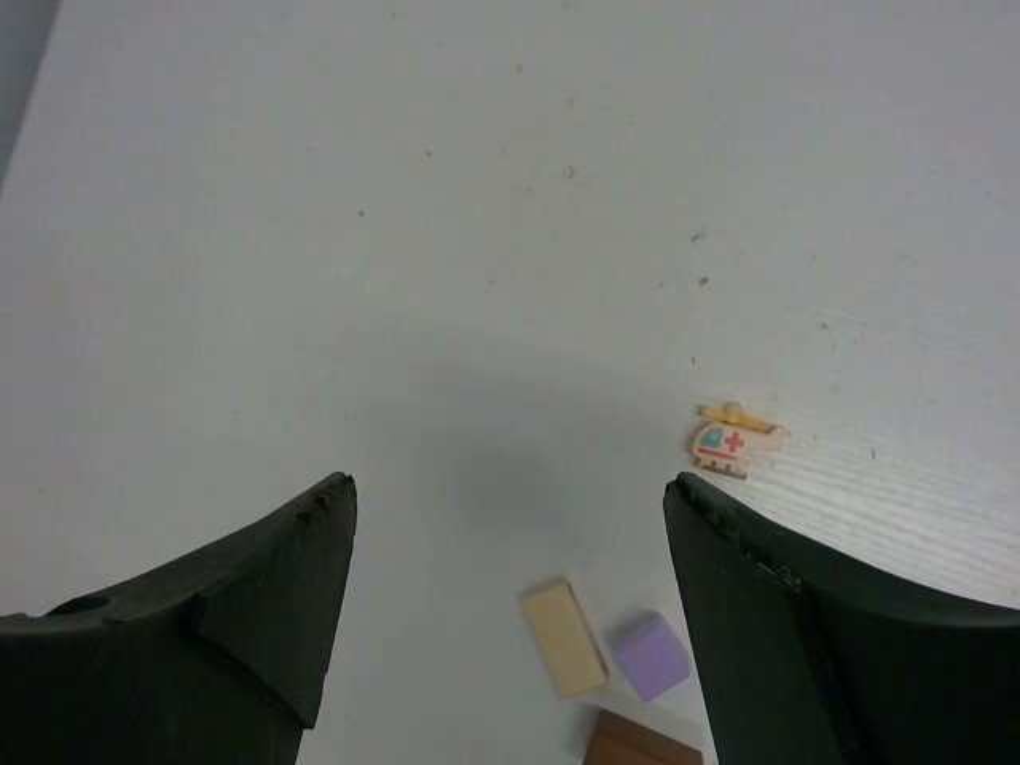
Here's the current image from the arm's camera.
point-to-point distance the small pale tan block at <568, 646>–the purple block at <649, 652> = 4.8 cm
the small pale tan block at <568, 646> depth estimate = 35.0 cm
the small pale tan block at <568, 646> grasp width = 3.0 cm
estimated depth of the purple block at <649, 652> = 32.5 cm
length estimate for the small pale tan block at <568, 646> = 6.0 cm
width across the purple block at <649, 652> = 3.2 cm
